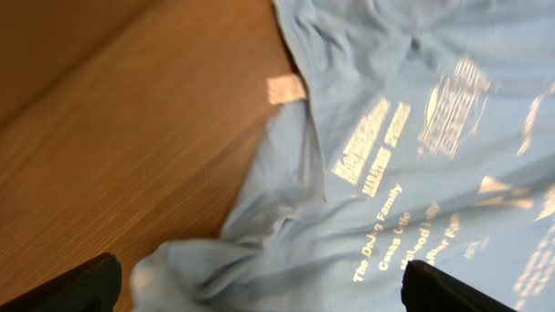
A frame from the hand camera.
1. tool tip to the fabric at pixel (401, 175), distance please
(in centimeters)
24.0
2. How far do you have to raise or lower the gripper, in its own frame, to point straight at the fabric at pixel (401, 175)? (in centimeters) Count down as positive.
6.4
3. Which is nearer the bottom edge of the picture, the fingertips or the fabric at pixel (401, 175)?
the fingertips
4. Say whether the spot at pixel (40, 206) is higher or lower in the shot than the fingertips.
higher
